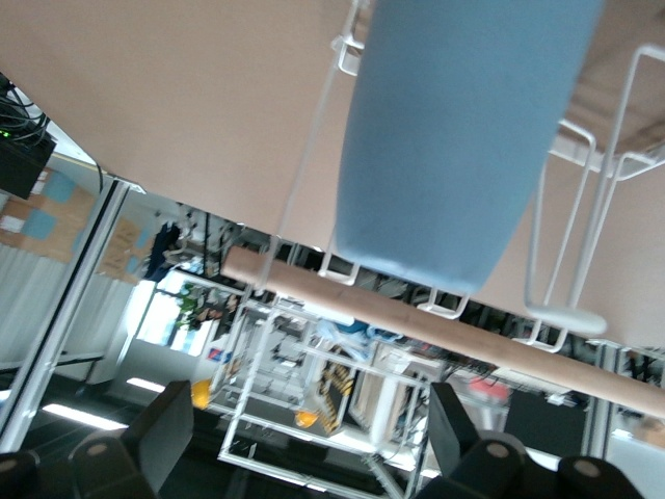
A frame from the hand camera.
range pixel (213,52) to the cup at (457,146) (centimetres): 28.1
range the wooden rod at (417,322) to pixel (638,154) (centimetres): 21.6
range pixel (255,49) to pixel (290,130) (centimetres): 11.0
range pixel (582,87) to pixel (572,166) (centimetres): 9.4
